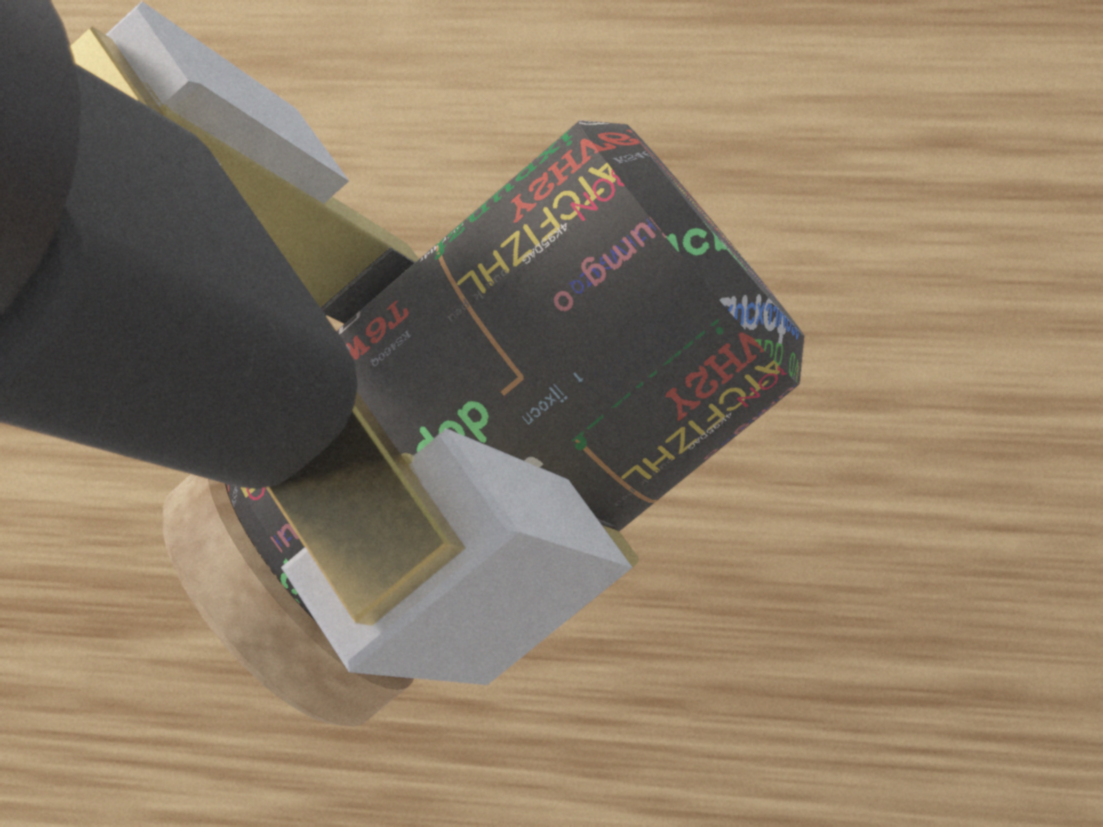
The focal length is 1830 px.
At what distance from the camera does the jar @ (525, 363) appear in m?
approx. 0.302 m
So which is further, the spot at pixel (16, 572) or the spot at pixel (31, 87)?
the spot at pixel (16, 572)
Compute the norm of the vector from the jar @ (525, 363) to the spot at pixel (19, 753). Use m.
approx. 0.532 m
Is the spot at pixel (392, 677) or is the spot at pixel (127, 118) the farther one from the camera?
the spot at pixel (392, 677)
